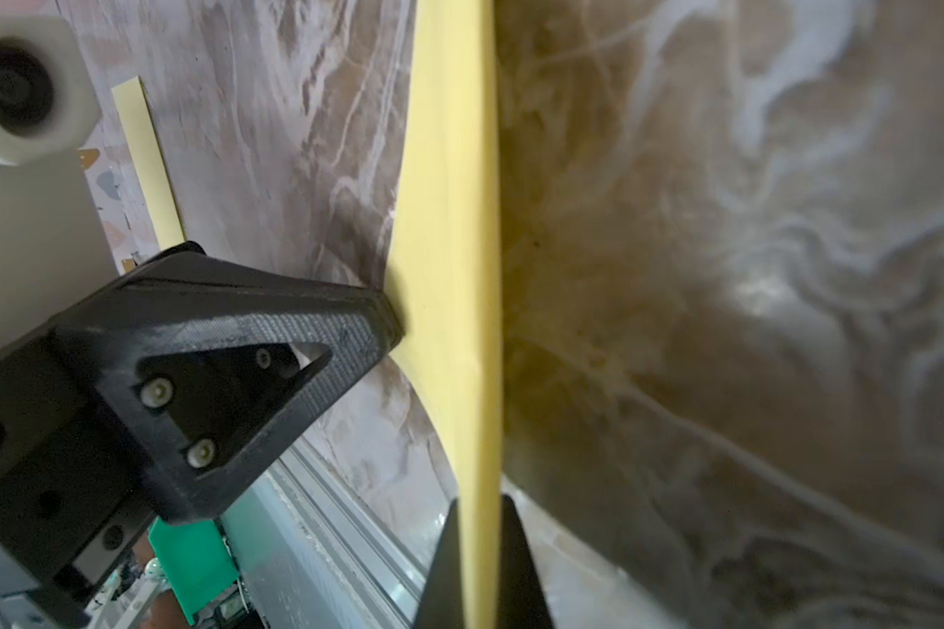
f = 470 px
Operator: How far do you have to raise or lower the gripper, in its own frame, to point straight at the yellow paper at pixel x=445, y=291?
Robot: For the arm to point straight at the yellow paper at pixel x=445, y=291, its up/down shift in the tool frame is 1.3 in up.
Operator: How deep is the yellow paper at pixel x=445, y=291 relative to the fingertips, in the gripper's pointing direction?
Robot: Moving straight along its axis, the tool tip reaches the level of the yellow paper at pixel x=445, y=291 after 1.1 in.
